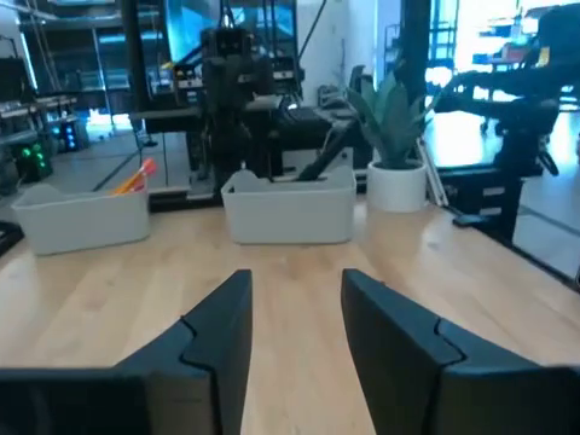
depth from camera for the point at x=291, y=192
Approximately 53.8 centimeters.
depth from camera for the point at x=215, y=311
Approximately 7.7 centimeters.
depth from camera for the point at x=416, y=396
Approximately 6.7 centimeters.
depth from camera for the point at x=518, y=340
Approximately 36.1 centimeters.
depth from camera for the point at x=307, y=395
Approximately 30.5 centimeters.
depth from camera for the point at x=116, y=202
Approximately 56.9 centimeters.
